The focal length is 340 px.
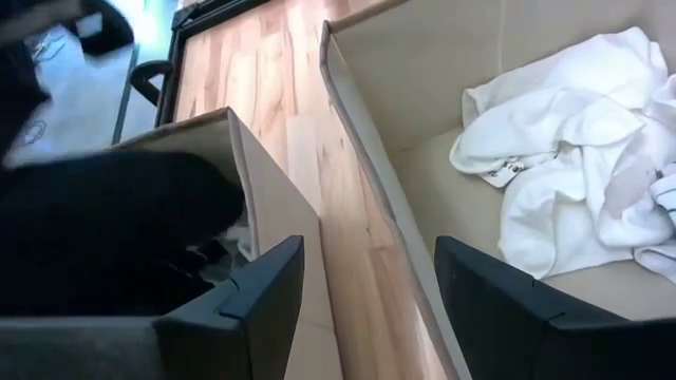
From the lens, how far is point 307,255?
0.320 metres

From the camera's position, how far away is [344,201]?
41.5 centimetres

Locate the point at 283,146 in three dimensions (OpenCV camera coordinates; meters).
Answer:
(-0.082, -0.067, 0.490)

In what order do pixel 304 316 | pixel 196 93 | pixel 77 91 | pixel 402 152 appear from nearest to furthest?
pixel 304 316
pixel 402 152
pixel 196 93
pixel 77 91

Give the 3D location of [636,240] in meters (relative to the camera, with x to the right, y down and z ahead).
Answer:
(0.234, 0.037, 0.268)

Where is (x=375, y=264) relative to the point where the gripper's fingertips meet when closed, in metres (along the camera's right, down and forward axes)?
(0.027, 0.057, 0.258)

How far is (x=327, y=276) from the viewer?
0.380m

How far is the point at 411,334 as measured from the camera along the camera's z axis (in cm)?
32.4

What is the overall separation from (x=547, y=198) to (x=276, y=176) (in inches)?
9.15

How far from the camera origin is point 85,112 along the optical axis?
2463 millimetres

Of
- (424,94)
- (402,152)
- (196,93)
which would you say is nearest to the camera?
(424,94)

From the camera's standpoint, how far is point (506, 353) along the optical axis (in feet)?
0.227

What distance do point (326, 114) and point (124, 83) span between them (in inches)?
101.95

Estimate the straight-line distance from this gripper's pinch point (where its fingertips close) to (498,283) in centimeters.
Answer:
4.4

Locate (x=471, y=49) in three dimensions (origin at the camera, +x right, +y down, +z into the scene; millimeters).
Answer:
(118, -130, 307)

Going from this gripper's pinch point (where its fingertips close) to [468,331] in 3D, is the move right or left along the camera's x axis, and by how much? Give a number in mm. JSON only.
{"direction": "right", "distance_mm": 21}

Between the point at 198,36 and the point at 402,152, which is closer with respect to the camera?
the point at 402,152

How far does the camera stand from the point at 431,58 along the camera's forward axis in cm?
30.4

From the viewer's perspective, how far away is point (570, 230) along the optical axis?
291 mm

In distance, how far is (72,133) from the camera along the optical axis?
2.402 m

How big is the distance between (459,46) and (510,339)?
29.3 cm

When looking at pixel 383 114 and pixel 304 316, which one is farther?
pixel 383 114

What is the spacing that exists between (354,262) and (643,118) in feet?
0.943

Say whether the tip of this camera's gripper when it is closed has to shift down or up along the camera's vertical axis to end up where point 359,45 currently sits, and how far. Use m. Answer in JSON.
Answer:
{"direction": "up", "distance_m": 0.137}

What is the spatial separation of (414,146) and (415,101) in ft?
0.247

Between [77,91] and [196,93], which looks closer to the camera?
[196,93]
